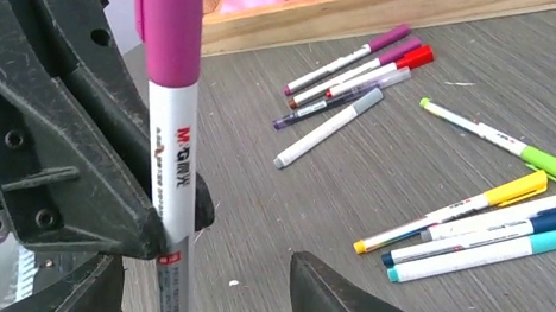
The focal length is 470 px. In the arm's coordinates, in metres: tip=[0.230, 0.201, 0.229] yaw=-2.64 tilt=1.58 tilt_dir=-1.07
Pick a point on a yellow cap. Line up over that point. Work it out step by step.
Yellow cap: at (531, 185)
Where the gripper would land: (205, 259)
Gap right in the picture ≈ 0.157 m
Gap up in the picture ≈ 0.139 m
Picture right, in the arm's axes = (cos(yaw), sin(yaw)) = (cos(-2.64), sin(-2.64)) = (-0.877, -0.481)
Picture up, in the arm's axes = (-sin(yaw), cos(yaw)) = (0.481, -0.877)
Move = gap right × picture right + gap up × picture up = 0.157 × (-0.877, -0.481) + 0.139 × (0.481, -0.877) = (-0.071, -0.197) m
Target = tip + move = (0.230, 0.201) + (-0.071, -0.197) = (0.159, 0.004) m
Length of the move = √((-0.071)² + (-0.197)²) = 0.209 m
Lined up before moving (within 0.02 m)? 0.209 ≥ 0.02, so no
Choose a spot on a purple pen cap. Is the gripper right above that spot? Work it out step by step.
Purple pen cap: at (393, 55)
Where the gripper would land: (205, 259)
Gap right in the picture ≈ 0.110 m
Gap up in the picture ≈ 0.331 m
Picture right, in the arm's axes = (cos(yaw), sin(yaw)) = (cos(-2.64), sin(-2.64)) = (-0.877, -0.481)
Picture up, in the arm's axes = (-sin(yaw), cos(yaw)) = (0.481, -0.877)
Move = gap right × picture right + gap up × picture up = 0.110 × (-0.877, -0.481) + 0.331 × (0.481, -0.877) = (0.063, -0.343) m
Target = tip + move = (0.230, 0.201) + (0.063, -0.343) = (0.293, -0.142) m
Length of the move = √(0.063² + (-0.343)²) = 0.349 m
Lined up (within 0.02 m)? 0.349 ≥ 0.02, so no
